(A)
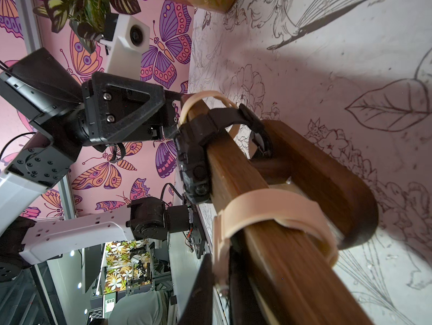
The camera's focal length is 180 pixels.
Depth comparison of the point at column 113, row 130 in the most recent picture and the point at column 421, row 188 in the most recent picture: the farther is the point at column 113, row 130 in the most recent picture.
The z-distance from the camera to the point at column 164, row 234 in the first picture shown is 17.7 inches.
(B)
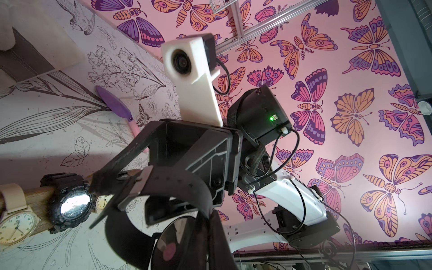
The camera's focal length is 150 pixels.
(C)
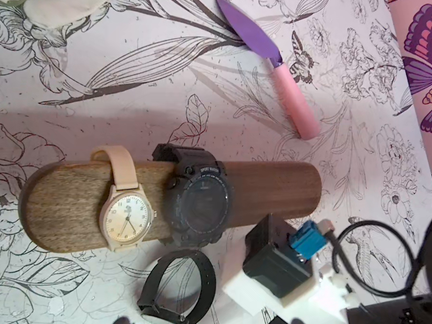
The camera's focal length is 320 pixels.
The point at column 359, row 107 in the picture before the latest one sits 25.1 inches from the camera.
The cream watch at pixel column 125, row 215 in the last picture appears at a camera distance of 7.6 inches.
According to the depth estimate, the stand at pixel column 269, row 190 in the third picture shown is 10.9 inches from the camera.
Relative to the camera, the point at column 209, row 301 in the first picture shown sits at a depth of 2.6 inches.
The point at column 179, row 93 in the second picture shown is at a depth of 6.3 inches.
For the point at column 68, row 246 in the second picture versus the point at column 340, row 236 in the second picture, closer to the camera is the point at column 68, row 246 in the second picture.
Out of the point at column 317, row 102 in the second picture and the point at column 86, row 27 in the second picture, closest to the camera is the point at column 86, row 27 in the second picture.
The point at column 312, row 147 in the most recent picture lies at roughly 18.1 inches from the camera.
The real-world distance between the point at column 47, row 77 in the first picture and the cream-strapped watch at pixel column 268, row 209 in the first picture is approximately 11.5 inches.
